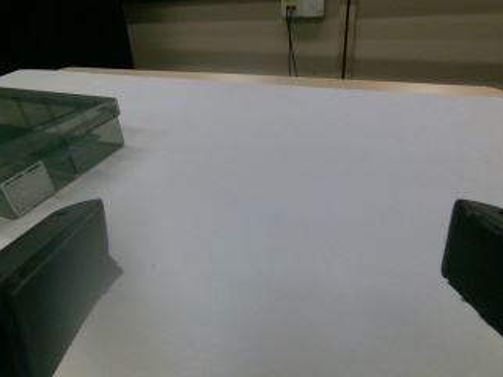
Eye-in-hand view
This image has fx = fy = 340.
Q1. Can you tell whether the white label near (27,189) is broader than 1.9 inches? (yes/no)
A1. No

